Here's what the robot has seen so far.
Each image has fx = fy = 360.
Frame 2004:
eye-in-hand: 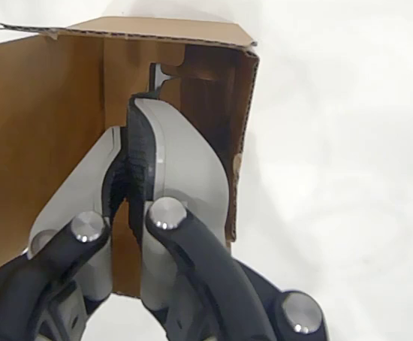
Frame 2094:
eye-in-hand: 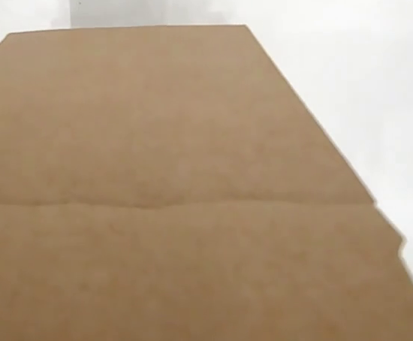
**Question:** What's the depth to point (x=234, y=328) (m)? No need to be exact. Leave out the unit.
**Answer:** 0.04

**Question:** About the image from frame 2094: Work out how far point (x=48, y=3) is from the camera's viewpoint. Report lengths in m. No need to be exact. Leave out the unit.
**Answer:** 0.15

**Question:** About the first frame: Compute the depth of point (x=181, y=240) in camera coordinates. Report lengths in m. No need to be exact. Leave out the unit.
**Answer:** 0.08

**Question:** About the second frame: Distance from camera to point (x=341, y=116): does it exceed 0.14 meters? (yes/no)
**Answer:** yes

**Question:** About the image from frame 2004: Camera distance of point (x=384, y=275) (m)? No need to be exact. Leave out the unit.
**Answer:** 0.27

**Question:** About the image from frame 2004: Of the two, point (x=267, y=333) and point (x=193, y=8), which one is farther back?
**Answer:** point (x=193, y=8)

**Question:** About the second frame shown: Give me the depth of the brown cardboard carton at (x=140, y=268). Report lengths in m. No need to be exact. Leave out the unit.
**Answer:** 0.04

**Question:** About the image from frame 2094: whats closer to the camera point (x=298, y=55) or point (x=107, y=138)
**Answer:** point (x=107, y=138)

